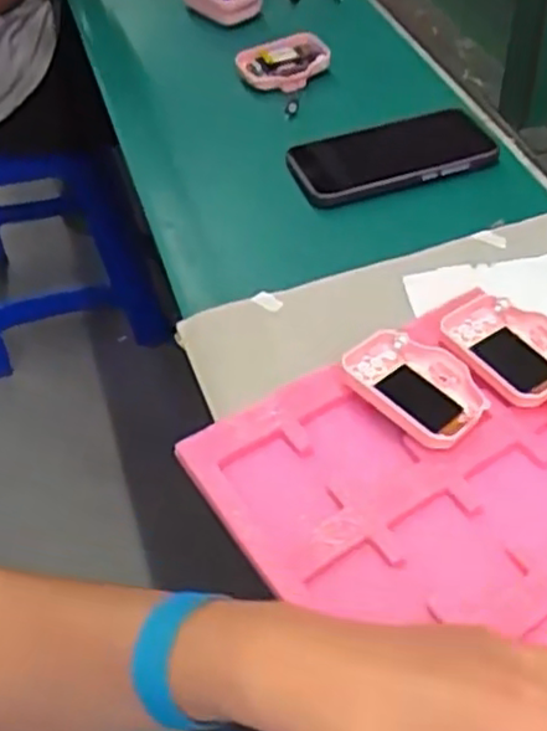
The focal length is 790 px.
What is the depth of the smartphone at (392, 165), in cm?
64.4
